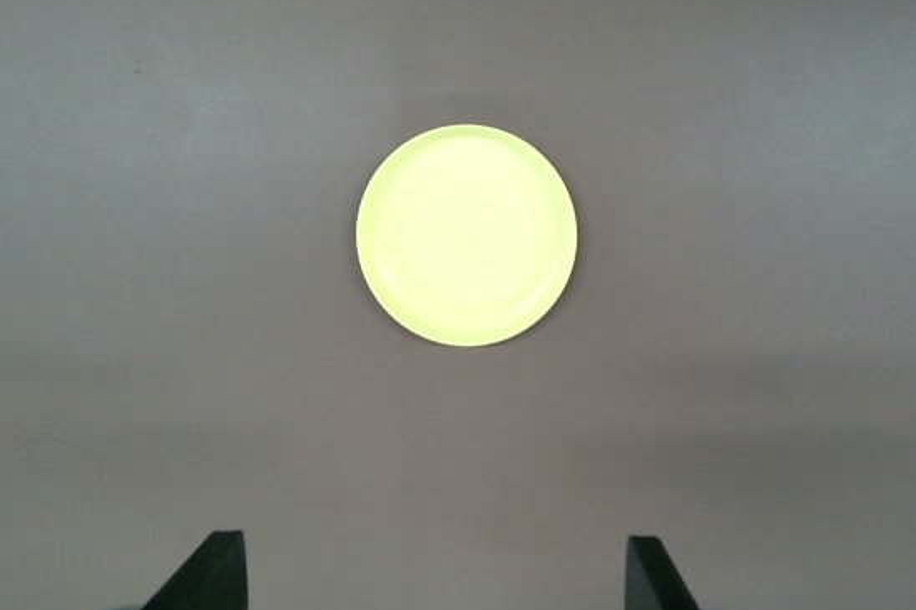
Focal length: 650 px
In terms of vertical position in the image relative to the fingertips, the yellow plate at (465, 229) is further up.
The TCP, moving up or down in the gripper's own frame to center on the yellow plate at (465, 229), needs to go 88 mm up.
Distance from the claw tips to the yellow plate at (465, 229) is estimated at 410 mm.
